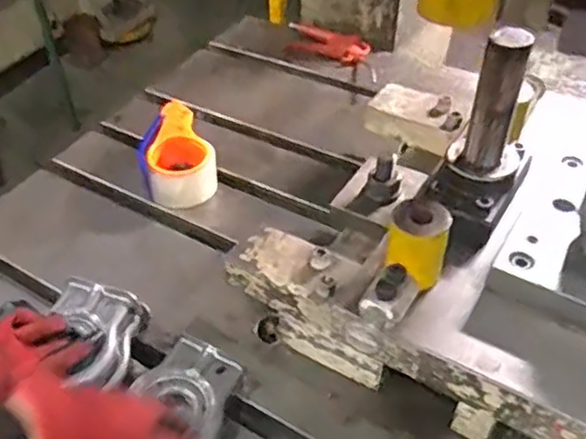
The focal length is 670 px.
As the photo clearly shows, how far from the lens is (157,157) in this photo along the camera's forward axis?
0.871 meters

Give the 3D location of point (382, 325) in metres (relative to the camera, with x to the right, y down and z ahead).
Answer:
(0.075, 0.091, 0.583)

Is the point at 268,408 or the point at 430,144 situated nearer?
the point at 268,408

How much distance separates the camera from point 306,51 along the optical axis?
112.6cm

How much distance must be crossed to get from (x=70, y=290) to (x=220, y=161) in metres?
0.321

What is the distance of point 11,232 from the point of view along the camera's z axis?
806 millimetres

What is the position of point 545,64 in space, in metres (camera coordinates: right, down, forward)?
(0.578, -0.361, 1.621)

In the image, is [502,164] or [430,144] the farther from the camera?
[430,144]

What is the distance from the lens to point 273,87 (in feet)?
3.765

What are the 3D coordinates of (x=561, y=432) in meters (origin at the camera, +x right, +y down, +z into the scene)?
(0.211, 0.169, 0.561)

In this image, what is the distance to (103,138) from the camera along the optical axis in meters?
1.028

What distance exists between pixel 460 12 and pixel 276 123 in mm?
596

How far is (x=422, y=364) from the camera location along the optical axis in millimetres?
599

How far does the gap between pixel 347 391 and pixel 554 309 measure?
201 mm

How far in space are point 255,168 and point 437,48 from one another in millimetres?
466

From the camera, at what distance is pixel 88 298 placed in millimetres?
663

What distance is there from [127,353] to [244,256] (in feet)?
0.510

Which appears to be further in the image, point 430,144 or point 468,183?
point 430,144

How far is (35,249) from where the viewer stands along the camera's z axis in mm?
798

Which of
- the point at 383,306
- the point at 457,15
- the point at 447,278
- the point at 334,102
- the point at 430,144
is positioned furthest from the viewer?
the point at 334,102

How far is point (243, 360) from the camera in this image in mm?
683

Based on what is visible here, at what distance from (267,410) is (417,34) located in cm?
76.7

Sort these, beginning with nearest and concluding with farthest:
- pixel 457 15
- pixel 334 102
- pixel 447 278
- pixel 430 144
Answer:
pixel 457 15, pixel 447 278, pixel 430 144, pixel 334 102
